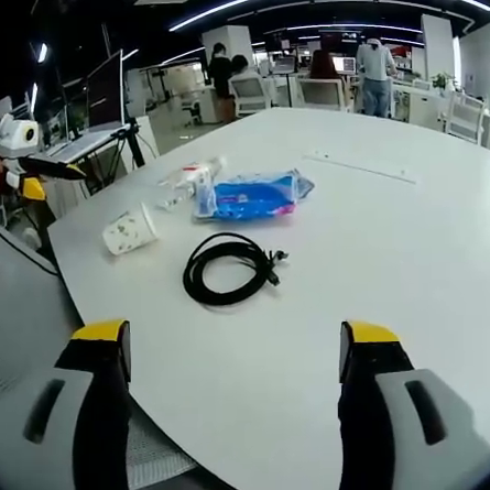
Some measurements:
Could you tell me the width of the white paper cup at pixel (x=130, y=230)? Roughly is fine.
5 cm
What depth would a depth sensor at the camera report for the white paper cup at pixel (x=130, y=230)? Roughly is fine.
33 cm
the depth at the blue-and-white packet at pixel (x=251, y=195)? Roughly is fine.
38 cm
